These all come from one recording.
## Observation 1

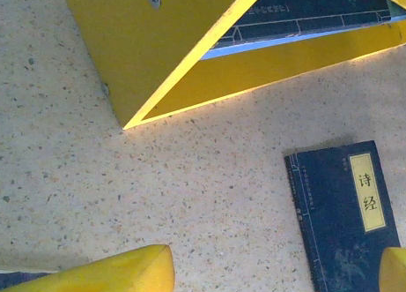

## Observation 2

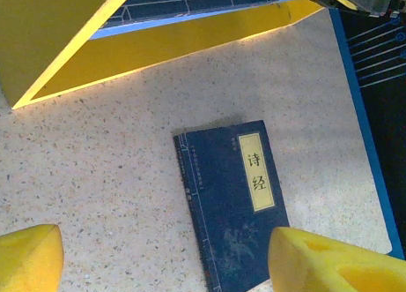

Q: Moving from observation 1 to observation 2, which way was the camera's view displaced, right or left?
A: right
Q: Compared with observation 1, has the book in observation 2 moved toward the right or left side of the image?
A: left
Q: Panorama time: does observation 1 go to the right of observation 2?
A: no
